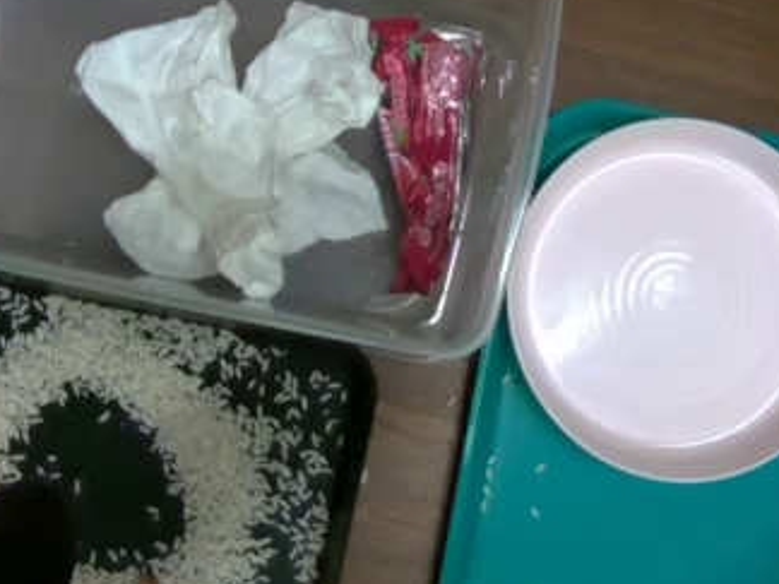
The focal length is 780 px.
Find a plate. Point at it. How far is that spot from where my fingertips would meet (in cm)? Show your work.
Where the fingertips would meet: at (441, 522), depth ≈ 9.5 cm
Plate: at (679, 294), depth ≈ 41.8 cm
Ahead = object depth - fingertip depth = 41.8 - 9.5 = 32.3 cm
Right of the fingertips ≈ 12.4 cm
Down from the fingertips ≈ -0.8 cm
Straight-line distance = √(ahead² + right² + down²) = √(32.3² + 12.4² + (-0.8)²) = 34.6 cm
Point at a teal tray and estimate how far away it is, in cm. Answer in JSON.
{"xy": [626, 575], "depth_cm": 40.4}
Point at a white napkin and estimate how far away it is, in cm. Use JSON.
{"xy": [258, 193], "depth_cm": 35.8}
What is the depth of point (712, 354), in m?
0.416
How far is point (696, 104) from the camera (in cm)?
43.6
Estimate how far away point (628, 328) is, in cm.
41.3
